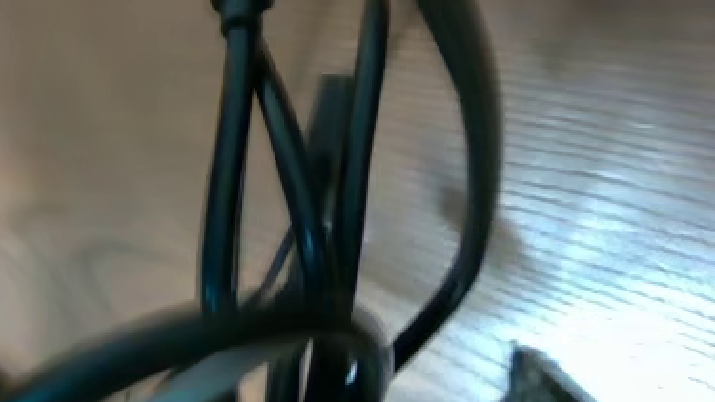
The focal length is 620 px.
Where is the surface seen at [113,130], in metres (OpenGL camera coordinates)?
(-0.136, 0.039, -0.341)

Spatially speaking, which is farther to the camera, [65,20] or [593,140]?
[65,20]

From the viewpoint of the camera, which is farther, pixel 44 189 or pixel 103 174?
pixel 44 189

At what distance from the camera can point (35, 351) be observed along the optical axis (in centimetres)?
48.6

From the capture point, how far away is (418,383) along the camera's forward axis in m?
0.244

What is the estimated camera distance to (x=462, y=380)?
0.231 m

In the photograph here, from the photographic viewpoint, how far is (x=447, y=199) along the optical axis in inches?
8.54

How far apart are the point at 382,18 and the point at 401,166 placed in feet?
0.173

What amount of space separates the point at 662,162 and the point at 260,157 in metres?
0.163

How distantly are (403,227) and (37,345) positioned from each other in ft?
1.251

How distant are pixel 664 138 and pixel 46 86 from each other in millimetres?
350

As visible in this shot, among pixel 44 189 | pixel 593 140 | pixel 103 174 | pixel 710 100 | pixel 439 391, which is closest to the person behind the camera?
pixel 710 100

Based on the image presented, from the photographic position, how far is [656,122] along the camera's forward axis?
170 mm

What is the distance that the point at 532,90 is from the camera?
0.190 m

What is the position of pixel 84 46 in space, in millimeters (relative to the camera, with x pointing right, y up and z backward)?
(-152, 86, -340)

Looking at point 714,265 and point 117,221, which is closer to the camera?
point 714,265

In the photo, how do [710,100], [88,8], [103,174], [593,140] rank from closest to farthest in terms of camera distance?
1. [710,100]
2. [593,140]
3. [88,8]
4. [103,174]

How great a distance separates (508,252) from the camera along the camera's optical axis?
0.680ft

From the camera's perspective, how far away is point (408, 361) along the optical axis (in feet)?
0.802

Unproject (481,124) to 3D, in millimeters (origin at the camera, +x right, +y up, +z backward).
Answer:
(40, 25, -202)

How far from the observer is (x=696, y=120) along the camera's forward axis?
16.4 cm

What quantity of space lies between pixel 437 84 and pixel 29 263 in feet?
1.234

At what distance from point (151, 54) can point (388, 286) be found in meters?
0.167
